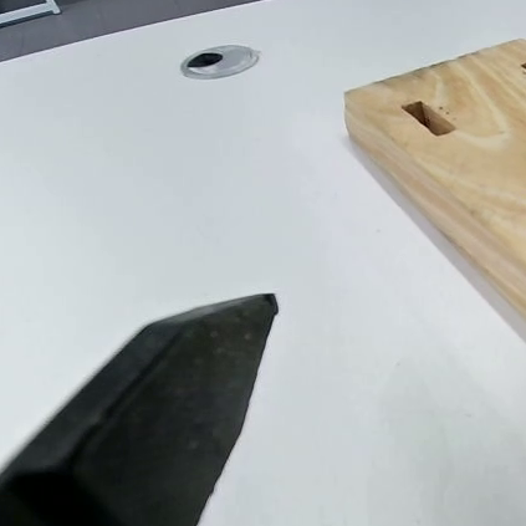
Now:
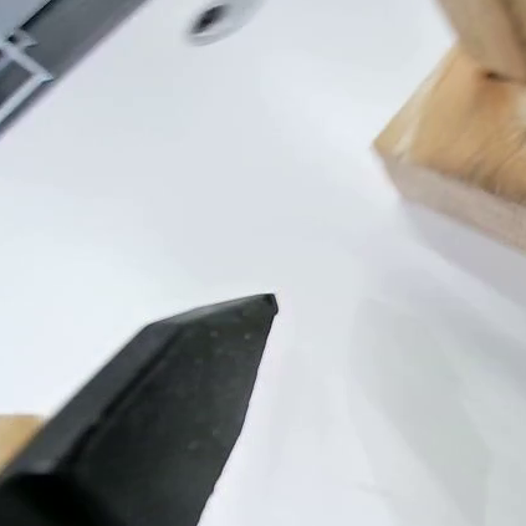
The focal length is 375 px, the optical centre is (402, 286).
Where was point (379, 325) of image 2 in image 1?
hidden
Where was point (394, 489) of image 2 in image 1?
hidden
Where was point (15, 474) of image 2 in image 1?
on the gripper
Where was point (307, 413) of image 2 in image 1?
hidden
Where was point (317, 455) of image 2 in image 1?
hidden
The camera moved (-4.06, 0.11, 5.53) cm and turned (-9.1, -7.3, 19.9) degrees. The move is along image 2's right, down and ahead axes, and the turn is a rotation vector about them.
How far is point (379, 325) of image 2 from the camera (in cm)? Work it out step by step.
Match in image 1: hidden, so can't triangulate
Depth ≈ 12.7 cm
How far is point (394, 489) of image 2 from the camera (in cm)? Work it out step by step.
Match in image 1: hidden, so can't triangulate
Depth ≈ 10.6 cm
